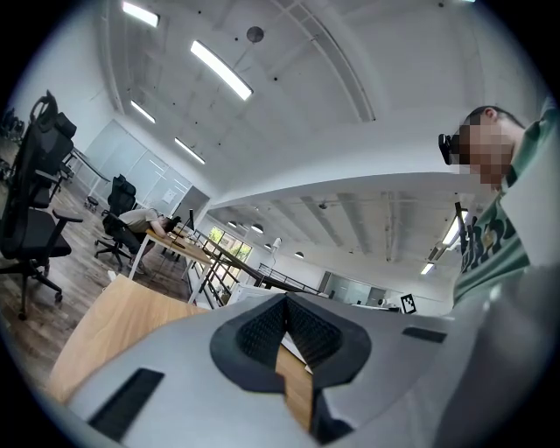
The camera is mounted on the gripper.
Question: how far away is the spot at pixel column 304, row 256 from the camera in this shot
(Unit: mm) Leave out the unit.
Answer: 7189

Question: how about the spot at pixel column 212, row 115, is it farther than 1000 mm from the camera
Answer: yep

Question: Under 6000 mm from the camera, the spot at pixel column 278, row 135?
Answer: yep

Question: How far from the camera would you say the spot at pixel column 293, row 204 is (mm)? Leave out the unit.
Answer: 5000

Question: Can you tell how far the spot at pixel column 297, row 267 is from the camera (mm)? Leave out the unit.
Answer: 7087

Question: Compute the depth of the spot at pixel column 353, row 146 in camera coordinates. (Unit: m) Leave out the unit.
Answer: 1.395

